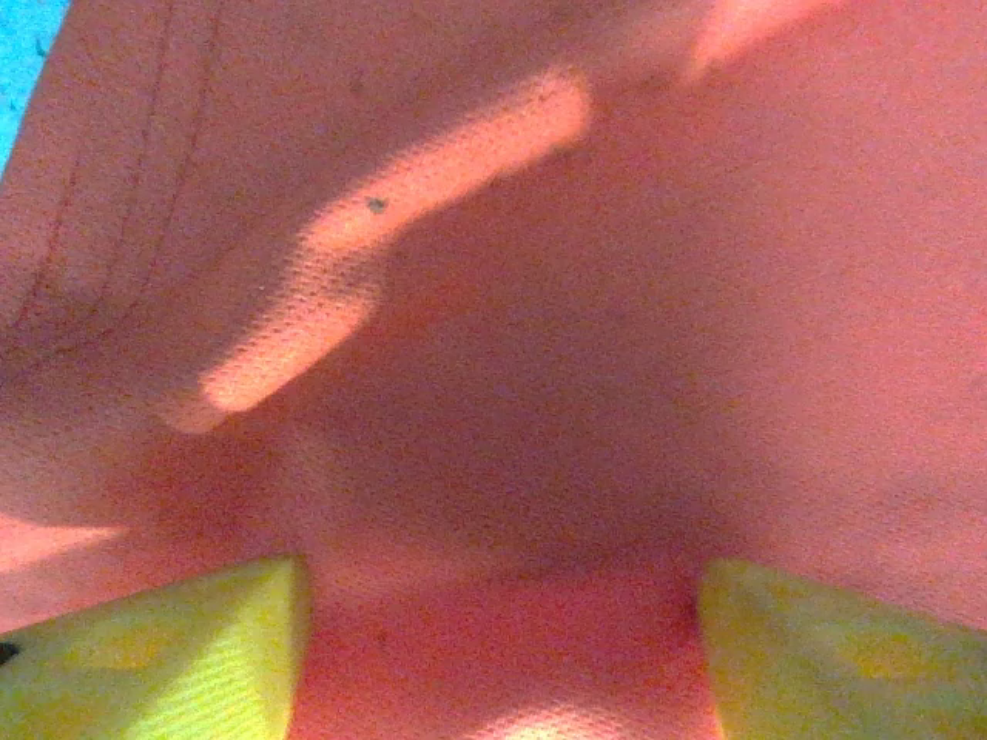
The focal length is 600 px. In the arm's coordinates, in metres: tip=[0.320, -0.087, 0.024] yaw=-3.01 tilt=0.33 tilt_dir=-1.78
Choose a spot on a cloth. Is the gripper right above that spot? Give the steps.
Cloth: pixel (512, 312)
Where the gripper would land: (494, 555)
Gap right in the image: about 0.003 m
Gap up in the image: about 0.042 m
Image right, in the arm's axes = (cos(yaw), sin(yaw)) = (cos(-3.01), sin(-3.01)) = (-0.991, -0.131)
Image up, in the arm's axes = (-sin(yaw), cos(yaw)) = (0.131, -0.991)
Move = gap right * image right + gap up * image up = 0.003 * (-0.991, -0.131) + 0.042 * (0.131, -0.991) = (0.003, -0.042) m
Target = tip + move = (0.320, -0.087) + (0.003, -0.042) = (0.323, -0.129) m
Length of the move = sqrt(0.003^2 + (-0.042)^2) = 0.042 m
Lined up (within 0.02 m)? 0.042 >= 0.02, so no
